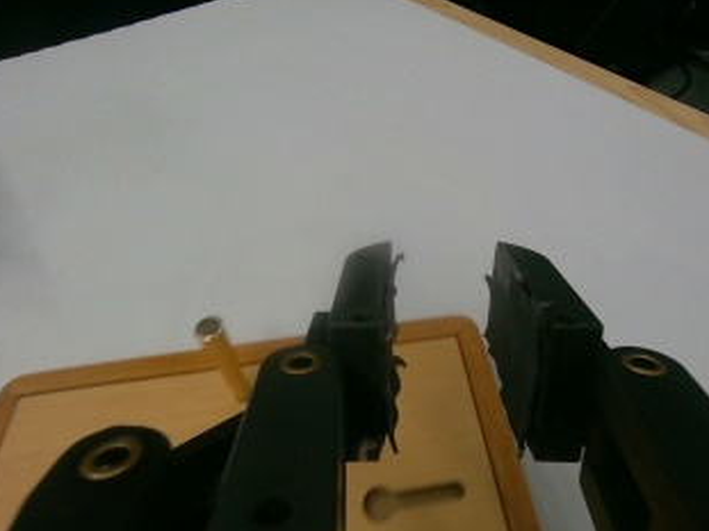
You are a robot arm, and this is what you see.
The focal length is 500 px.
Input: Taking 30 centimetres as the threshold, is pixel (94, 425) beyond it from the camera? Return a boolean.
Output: False
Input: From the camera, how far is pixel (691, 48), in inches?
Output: Estimated at 61 inches.
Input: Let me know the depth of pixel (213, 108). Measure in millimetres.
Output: It's about 343 millimetres away.
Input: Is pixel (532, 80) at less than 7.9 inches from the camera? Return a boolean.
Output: False
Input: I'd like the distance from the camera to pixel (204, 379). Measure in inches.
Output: Approximately 7 inches.
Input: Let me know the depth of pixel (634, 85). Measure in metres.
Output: The camera is 0.35 metres from pixel (634, 85).
